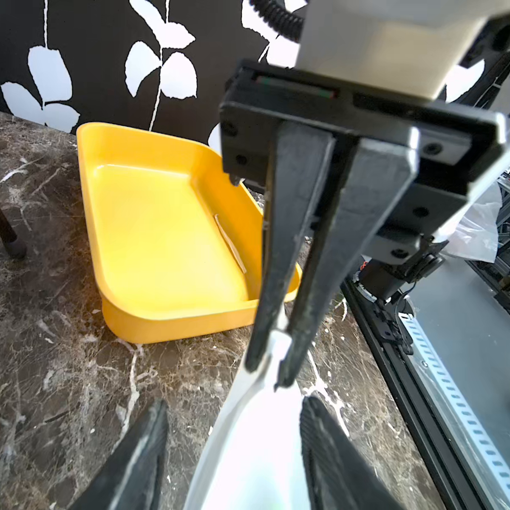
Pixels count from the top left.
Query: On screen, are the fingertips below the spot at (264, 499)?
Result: no
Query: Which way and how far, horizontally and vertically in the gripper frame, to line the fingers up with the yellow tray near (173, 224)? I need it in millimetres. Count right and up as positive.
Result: -90, -88
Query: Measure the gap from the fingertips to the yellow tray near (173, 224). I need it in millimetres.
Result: 385
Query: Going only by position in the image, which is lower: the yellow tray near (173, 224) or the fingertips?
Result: the fingertips
